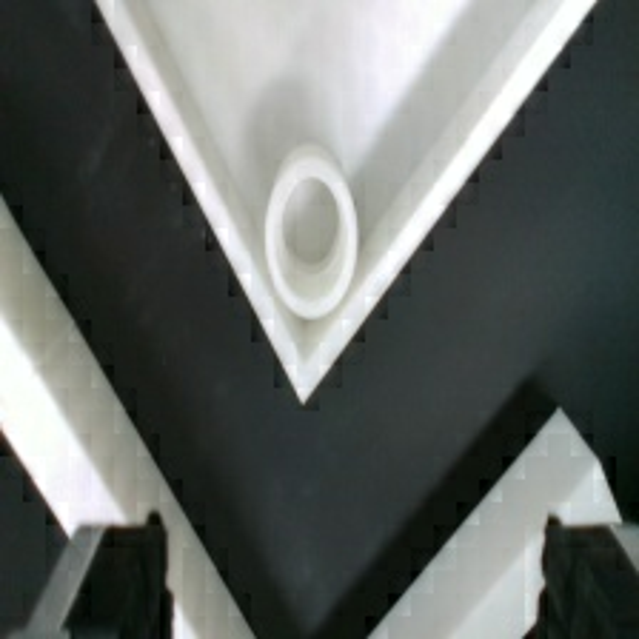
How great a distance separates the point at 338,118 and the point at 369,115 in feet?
0.040

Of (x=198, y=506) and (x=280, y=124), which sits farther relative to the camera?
(x=198, y=506)

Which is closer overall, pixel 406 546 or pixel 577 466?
pixel 577 466

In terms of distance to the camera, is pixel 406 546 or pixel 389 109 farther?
pixel 406 546

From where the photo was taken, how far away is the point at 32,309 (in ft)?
0.554

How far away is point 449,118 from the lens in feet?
0.572

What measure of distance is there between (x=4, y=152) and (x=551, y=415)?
0.236m

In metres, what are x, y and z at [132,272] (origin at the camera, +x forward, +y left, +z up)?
(0.184, 0.078, 0.010)

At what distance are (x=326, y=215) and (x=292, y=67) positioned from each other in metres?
0.035

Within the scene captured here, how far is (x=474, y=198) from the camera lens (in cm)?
18.5

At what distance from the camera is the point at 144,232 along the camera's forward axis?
0.181 m

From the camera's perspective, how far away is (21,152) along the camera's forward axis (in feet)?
0.570

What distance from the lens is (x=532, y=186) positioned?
18.6 centimetres

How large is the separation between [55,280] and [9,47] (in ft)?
0.169

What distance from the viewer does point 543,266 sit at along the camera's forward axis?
192 millimetres

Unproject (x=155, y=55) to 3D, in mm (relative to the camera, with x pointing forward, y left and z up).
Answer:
(151, 56, 49)

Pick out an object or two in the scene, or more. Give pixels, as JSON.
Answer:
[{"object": "round socket ring", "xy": [309, 235]}]

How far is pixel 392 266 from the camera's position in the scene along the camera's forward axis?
15.7cm
